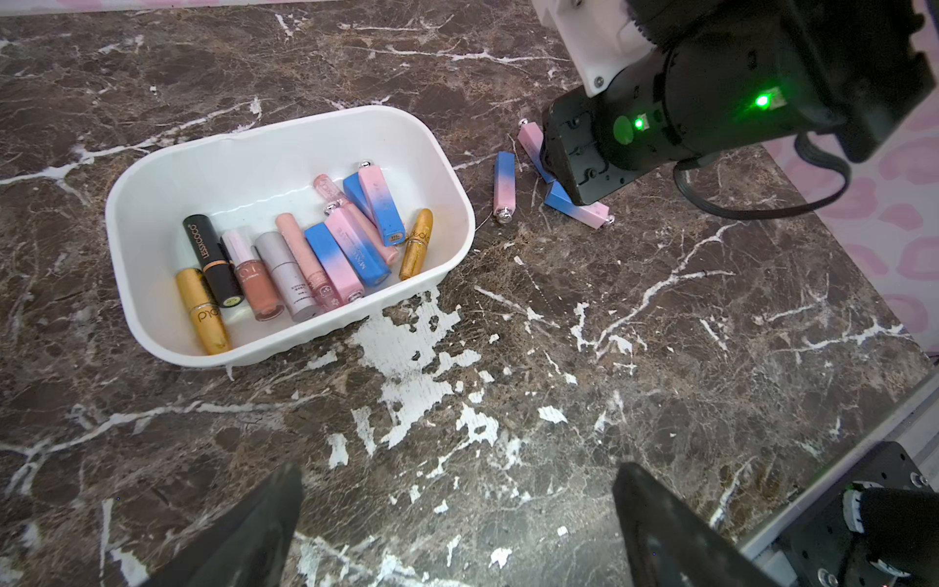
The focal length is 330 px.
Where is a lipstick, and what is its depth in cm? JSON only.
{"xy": [203, 239], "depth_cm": 27.0}
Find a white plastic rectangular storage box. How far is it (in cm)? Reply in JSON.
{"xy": [239, 178], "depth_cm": 28.6}
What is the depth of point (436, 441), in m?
0.27
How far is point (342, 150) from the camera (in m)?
0.31
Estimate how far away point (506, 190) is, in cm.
35.5
